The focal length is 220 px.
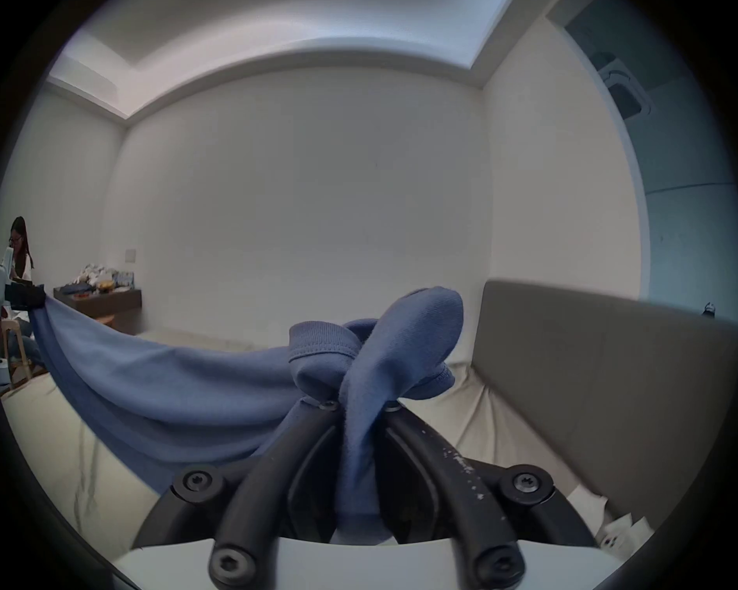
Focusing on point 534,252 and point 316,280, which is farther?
point 316,280

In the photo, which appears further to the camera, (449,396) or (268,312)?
(268,312)

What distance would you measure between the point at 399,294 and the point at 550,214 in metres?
0.77

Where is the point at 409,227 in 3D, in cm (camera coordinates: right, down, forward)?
(19.8, -33.2, 104.5)

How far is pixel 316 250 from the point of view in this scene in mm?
1049

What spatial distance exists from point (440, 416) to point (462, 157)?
125.4 cm

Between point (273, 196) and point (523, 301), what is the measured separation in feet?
4.06

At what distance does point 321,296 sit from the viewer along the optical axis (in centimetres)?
107.9

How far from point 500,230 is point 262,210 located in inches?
48.39

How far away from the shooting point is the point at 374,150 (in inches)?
39.02

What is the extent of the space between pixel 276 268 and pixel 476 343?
1.10 metres

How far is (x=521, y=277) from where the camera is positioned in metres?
0.81

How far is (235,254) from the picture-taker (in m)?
1.04

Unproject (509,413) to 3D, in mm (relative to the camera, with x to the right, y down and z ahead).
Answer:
(523, 440, 643)

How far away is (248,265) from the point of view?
104.8cm

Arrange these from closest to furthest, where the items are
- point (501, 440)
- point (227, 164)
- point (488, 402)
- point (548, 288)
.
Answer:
point (501, 440)
point (548, 288)
point (488, 402)
point (227, 164)

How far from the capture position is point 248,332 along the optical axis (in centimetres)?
109.6

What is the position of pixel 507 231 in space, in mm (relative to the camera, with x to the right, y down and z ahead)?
(673, -310, 913)

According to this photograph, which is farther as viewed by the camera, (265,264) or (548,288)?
(265,264)

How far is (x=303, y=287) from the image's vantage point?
1.07 meters

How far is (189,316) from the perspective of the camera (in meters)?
1.08

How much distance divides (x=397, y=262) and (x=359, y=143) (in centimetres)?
66.4

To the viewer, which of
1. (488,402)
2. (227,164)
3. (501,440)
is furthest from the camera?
(227,164)
